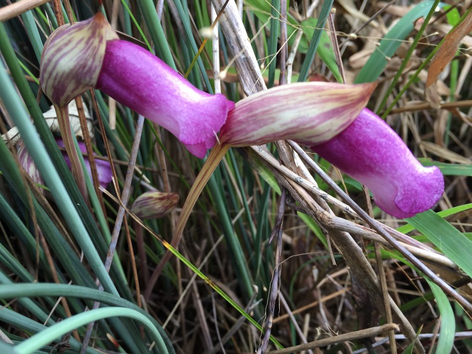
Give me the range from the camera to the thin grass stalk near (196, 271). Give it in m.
0.135m
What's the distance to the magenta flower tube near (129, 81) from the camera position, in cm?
10.9cm
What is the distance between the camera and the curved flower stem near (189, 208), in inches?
5.0in
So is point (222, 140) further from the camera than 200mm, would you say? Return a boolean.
false
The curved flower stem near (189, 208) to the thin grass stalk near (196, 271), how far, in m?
0.017m
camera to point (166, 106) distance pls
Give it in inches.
4.3in
